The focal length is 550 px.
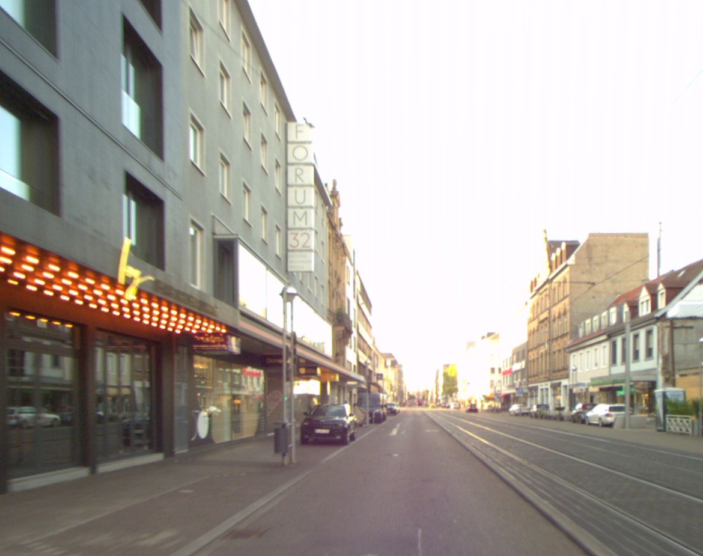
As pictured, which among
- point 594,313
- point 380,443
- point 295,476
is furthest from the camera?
point 594,313

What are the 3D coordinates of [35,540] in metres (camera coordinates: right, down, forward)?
(-3.81, 3.16, 6.50)

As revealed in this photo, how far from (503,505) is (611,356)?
4083cm

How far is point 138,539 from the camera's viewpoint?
6542 mm

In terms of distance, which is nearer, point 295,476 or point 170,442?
point 295,476

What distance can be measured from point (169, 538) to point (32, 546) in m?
1.46

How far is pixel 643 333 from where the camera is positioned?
1488 inches

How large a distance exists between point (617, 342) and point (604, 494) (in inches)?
1524

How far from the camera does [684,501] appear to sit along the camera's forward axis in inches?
292

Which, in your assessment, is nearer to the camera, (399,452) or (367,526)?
(367,526)

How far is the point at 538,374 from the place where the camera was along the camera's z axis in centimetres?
7041

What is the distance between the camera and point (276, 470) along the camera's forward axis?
42.5ft

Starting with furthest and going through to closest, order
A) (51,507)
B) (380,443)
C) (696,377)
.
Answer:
1. (696,377)
2. (380,443)
3. (51,507)

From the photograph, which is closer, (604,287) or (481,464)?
(481,464)

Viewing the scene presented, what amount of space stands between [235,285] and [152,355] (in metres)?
4.44

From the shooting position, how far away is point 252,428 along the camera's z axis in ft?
75.4

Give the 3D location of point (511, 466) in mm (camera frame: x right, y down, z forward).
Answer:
(3731, 4350, 11894)

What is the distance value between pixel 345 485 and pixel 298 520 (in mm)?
3159

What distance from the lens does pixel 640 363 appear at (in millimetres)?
37642

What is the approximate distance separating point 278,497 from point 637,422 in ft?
93.6

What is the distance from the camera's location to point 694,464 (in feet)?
38.2

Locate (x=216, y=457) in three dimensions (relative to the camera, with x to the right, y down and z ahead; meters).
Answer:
(-3.94, 5.21, 15.70)

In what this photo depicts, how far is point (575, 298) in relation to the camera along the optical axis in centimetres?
5704
